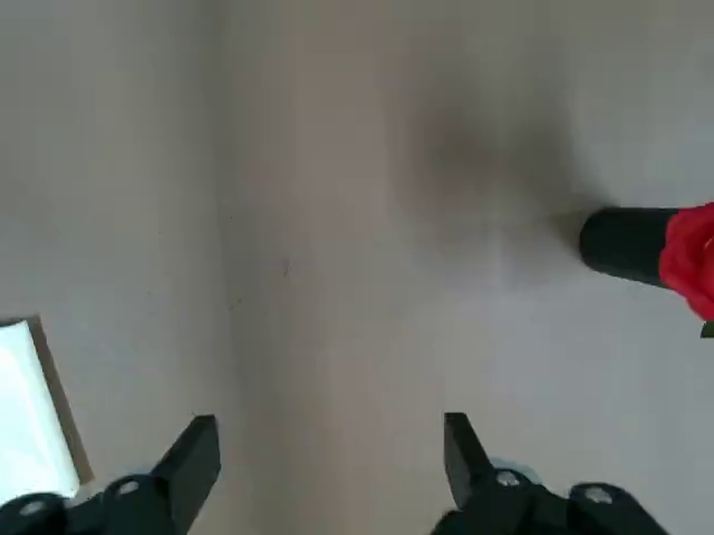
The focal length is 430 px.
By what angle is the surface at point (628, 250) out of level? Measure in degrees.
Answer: approximately 82 degrees
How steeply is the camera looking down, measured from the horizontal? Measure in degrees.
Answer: approximately 82 degrees
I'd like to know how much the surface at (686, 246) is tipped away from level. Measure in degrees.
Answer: approximately 78 degrees
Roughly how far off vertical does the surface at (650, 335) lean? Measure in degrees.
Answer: approximately 90 degrees
